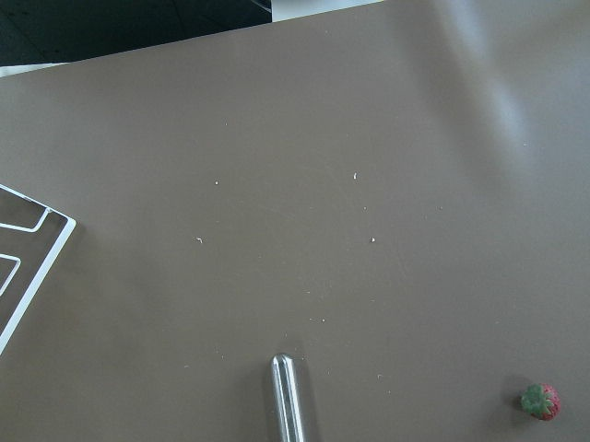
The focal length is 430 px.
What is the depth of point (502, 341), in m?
0.424
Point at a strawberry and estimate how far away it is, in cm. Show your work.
Pixel: (539, 401)
Edges: (534, 416), (549, 385)
Apparent span = √((549 - 534)² + (416 - 385)²) = 34 px
True span ≈ 3.2 cm
Depth = focal length · true span / apparent span = 430 · 3.2 / 34 = 40.5 cm
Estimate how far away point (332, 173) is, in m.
0.458
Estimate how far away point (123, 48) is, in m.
0.521
